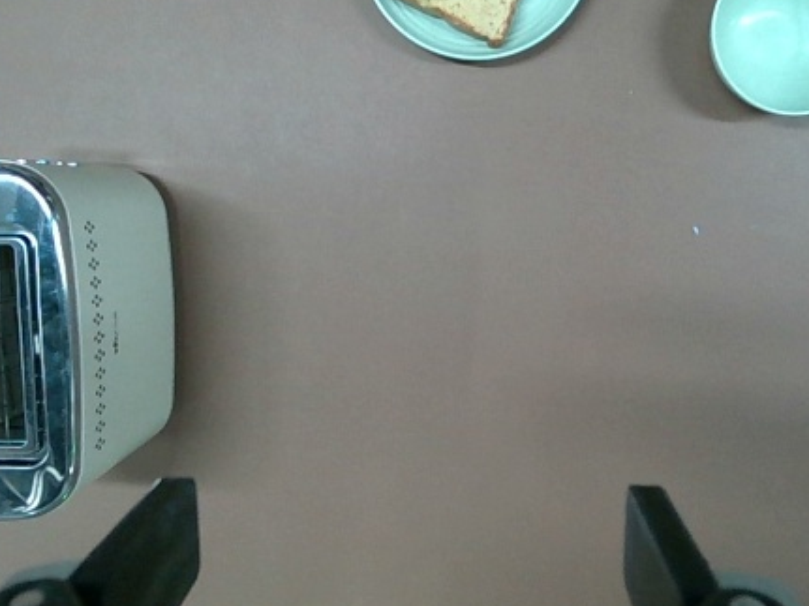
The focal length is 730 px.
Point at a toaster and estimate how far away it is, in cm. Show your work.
Location: (49, 252)
Opposite edges: (13, 160), (13, 516)
Apparent size = 516 - 160 = 356 px
Physical size ≈ 25.0 cm
Distance from the camera = focal length × physical size / apparent size = 730 × 25.0 / 356 = 51.3 cm
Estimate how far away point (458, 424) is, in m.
0.661
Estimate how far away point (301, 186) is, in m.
0.650
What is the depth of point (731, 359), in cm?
64.6
